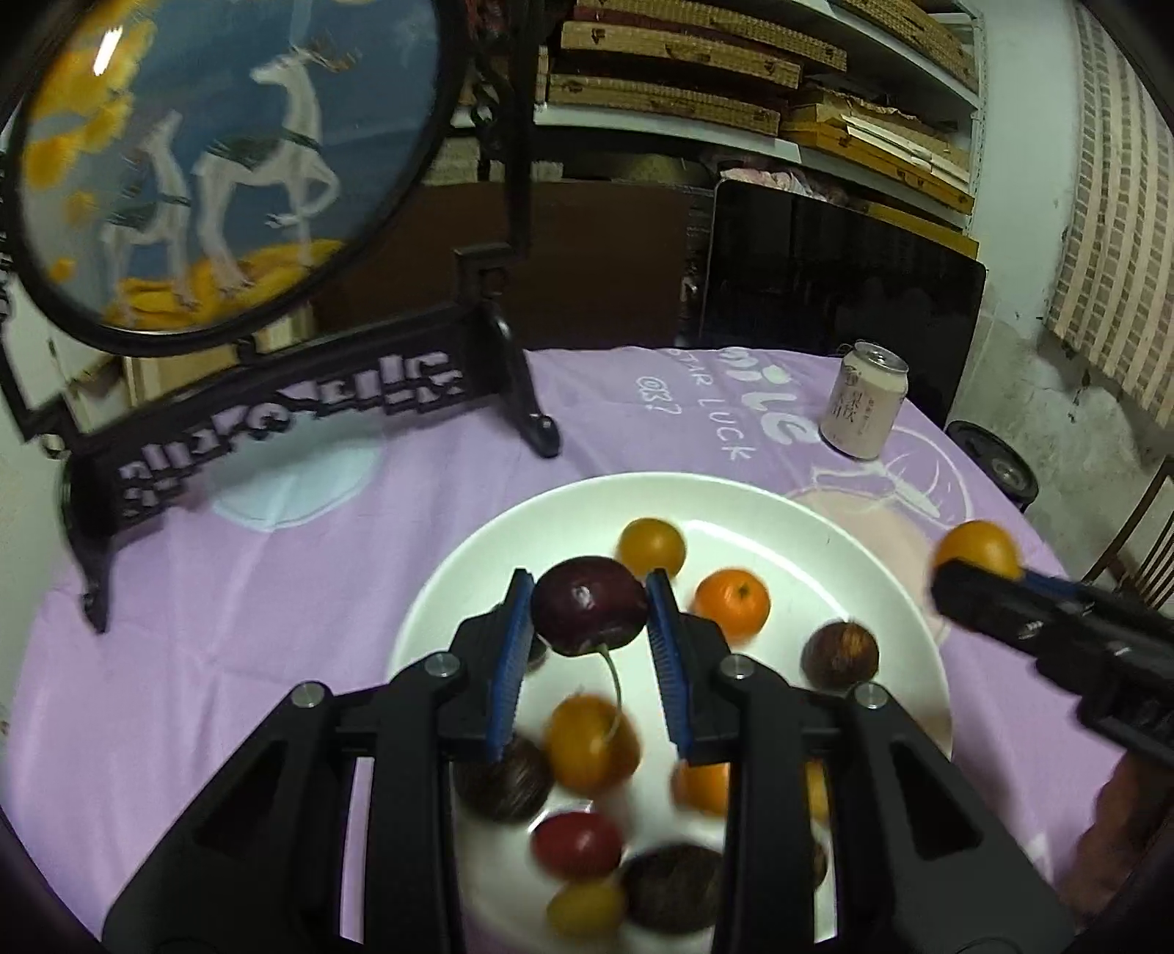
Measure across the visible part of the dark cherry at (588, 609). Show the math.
Actual span ≈ 2.5 cm
Endpoints: (584, 556), (593, 653)
Span in the image = √((593 − 584)² + (653 − 556)²) = 97 px
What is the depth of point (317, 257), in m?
0.213
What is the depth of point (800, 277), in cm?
88.0
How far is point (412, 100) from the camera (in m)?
0.184
